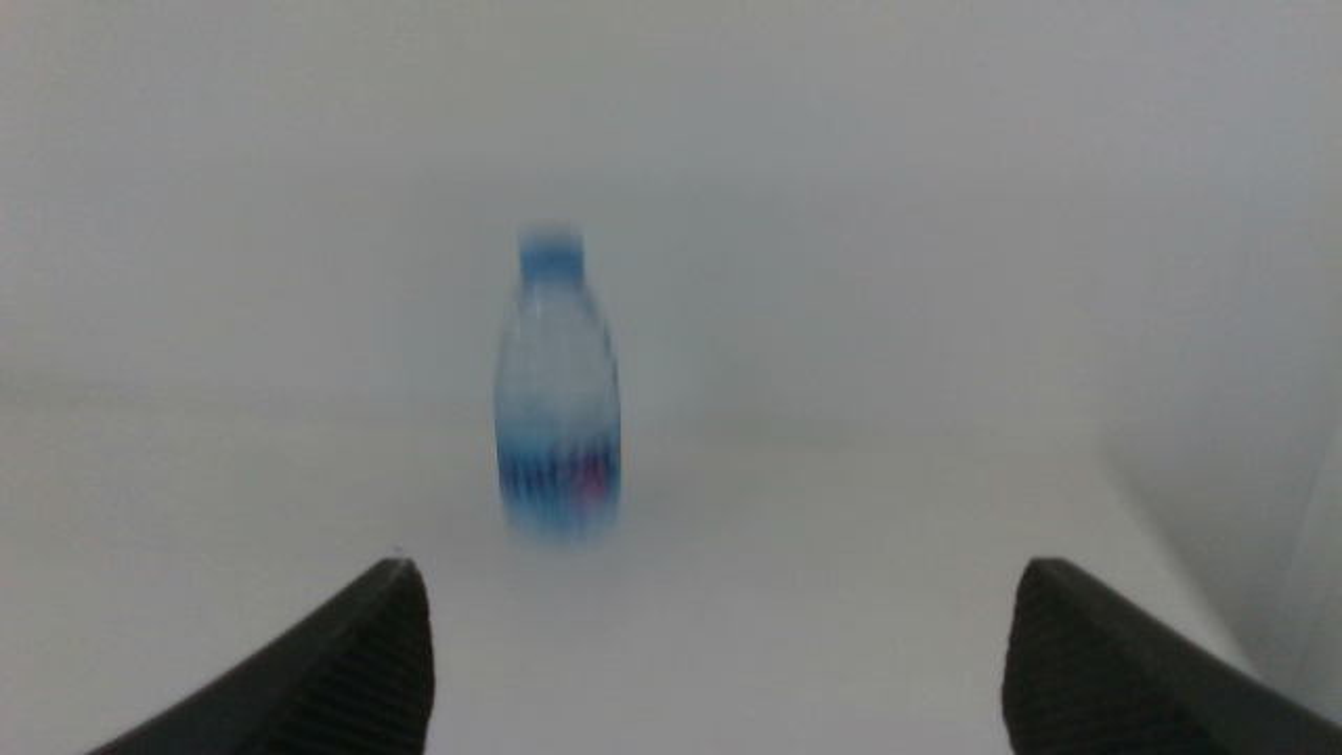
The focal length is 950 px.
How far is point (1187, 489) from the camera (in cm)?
63.2
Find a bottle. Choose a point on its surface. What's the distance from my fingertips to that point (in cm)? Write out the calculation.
Where the fingertips would meet: at (715, 637), depth ≈ 11.9 cm
Bottle: at (556, 384), depth ≈ 47.6 cm
Ahead = object depth − fingertip depth = 47.6 − 11.9 = 35.7 cm
Right of the fingertips ≈ -5.8 cm
Down from the fingertips ≈ -3.1 cm
Total distance = √(ahead² + right² + down²) = √(35.7² + (-5.8)² + (-3.1)²) = 36.3 cm
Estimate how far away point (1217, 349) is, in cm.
59.1
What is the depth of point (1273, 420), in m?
0.607
